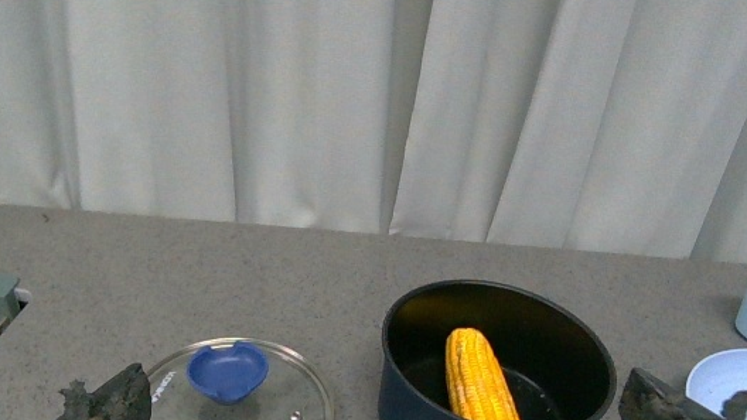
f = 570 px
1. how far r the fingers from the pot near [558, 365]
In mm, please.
416 millimetres from the fingertips.
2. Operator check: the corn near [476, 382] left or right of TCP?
My answer: right.
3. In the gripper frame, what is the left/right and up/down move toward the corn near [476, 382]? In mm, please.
Go 101 millimetres to the right and 213 millimetres down.
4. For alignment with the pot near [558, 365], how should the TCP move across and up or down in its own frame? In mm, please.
In the tool frame, pointing the fingers straight at the pot near [558, 365] calls for a shift of 183 millimetres to the right and 230 millimetres down.
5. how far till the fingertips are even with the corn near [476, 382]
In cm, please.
25.2 centimetres.
